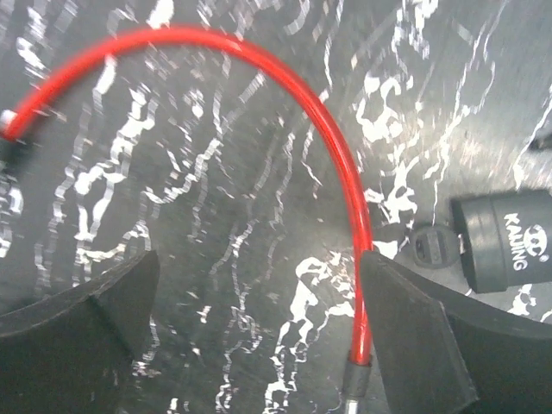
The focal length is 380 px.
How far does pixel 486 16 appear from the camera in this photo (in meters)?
0.229

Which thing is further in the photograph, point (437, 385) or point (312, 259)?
point (312, 259)

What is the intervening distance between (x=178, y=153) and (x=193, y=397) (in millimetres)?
208

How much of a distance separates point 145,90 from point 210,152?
0.079m

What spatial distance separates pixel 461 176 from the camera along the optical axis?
241 mm

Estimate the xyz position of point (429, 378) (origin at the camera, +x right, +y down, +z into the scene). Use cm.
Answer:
(3.7, 4.1, 8.9)

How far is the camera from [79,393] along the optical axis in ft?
0.273

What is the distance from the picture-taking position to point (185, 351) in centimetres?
31.5

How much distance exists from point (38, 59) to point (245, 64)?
207 mm

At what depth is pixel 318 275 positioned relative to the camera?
0.899 ft

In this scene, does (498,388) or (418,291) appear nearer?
(498,388)

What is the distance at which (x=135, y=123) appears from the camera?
310 mm

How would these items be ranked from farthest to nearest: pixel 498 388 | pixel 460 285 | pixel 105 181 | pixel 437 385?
pixel 105 181 → pixel 460 285 → pixel 437 385 → pixel 498 388

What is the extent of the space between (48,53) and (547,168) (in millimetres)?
400

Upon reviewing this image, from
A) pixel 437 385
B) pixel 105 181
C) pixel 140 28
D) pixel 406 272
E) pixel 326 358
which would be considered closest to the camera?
pixel 437 385

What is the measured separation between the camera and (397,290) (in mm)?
109

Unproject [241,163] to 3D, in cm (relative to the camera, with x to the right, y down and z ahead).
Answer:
(-2.6, -3.3, 28.5)

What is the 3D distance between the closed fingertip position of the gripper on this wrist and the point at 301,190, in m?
0.130

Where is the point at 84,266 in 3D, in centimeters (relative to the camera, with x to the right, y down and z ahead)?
(-17.9, 5.6, 34.0)

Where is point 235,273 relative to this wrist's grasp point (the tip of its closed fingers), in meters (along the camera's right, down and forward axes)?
(-0.025, 0.032, 0.145)

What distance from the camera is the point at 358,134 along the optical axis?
25.7cm

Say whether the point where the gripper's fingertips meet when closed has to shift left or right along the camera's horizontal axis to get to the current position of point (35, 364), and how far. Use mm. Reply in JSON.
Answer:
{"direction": "left", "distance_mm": 38}

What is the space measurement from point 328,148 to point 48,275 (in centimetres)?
29.5

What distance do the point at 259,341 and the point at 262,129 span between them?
16.4cm

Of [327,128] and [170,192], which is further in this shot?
[170,192]

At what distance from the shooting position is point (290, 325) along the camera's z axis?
0.284 meters

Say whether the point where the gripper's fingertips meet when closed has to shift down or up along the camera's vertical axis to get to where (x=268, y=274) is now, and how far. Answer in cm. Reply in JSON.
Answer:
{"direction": "down", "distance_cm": 3.1}
